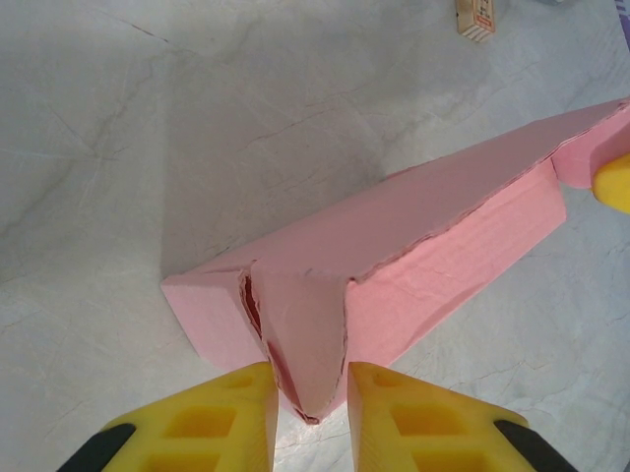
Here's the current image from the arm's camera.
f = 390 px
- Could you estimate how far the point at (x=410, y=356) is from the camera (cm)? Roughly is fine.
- 25 centimeters
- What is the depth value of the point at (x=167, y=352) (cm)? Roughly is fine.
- 18 centimeters
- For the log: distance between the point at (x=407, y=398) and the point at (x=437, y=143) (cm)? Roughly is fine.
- 25 centimeters
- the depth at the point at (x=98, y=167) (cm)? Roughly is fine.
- 17 centimeters
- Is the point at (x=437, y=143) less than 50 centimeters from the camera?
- Yep
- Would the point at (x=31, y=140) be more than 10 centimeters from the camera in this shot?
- Yep
